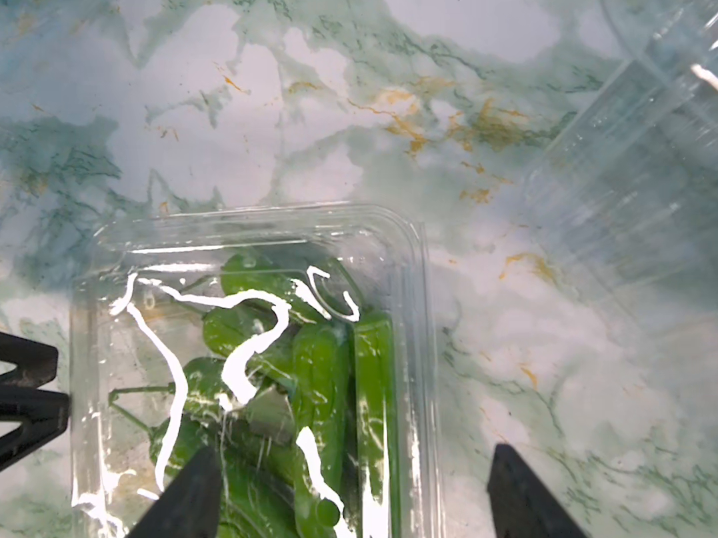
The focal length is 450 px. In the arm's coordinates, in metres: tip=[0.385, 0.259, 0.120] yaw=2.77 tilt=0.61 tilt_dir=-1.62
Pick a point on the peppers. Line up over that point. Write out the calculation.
Peppers: at (322, 379)
Where the gripper would land: (388, 379)
Offset right in the picture: about -0.025 m
Offset up in the picture: about 0.000 m
Picture right, in the arm's axes = (cos(yaw), sin(yaw)) = (cos(2.77), sin(2.77)) = (-0.932, 0.363)
Picture up, in the arm's axes = (-sin(yaw), cos(yaw)) = (-0.363, -0.932)
Move = offset right * picture right + offset up * picture up = -0.025 * (-0.932, 0.363) + 0.000 * (-0.363, -0.932) = (0.023, -0.009) m
Goal = tip + move = (0.385, 0.259) + (0.023, -0.009) = (0.408, 0.250) m
Distance to move = sqrt(0.023^2 + (-0.009)^2) = 0.025 m
Lined up before moving (within 0.02 m)? 0.025 >= 0.02, so no
